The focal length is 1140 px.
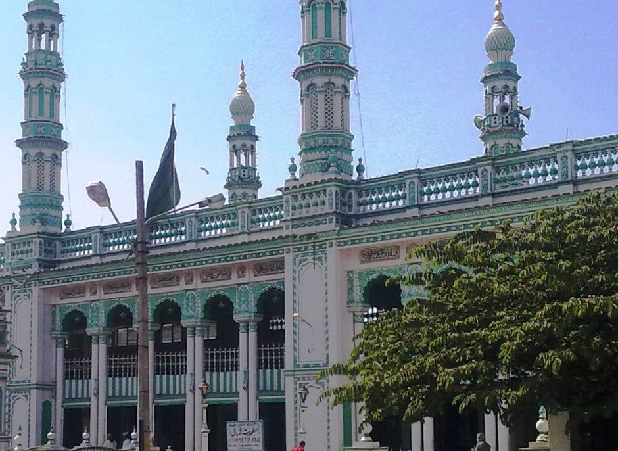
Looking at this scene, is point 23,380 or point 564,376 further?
point 23,380

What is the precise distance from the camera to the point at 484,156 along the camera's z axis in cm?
2459

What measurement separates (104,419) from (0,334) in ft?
26.5

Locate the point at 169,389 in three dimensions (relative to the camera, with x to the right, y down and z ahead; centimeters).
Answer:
(-388, 456, 3160)

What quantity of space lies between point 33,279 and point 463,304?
22015 millimetres

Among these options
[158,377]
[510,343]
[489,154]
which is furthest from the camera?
[158,377]

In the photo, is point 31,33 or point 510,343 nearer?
point 510,343

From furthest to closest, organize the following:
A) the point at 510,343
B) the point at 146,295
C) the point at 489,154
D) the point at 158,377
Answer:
the point at 158,377
the point at 489,154
the point at 146,295
the point at 510,343

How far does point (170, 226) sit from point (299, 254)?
538cm

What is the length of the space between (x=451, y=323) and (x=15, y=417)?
22553 mm

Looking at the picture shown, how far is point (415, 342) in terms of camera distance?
14057 millimetres

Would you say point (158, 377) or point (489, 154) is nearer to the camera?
point (489, 154)

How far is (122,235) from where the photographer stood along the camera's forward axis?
3200cm

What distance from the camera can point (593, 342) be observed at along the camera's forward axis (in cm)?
1190

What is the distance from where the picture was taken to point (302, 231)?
2727 centimetres

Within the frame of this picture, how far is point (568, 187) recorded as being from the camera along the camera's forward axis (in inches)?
916

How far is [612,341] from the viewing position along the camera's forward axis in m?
12.0

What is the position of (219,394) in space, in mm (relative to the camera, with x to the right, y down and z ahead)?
(-2374, 4460, 30106)

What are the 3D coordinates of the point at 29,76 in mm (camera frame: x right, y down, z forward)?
(-8512, -4531, 34527)

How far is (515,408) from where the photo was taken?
12736 mm

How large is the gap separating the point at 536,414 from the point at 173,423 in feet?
50.4

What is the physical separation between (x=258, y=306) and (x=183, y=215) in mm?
3452

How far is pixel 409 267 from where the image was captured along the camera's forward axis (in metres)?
25.9
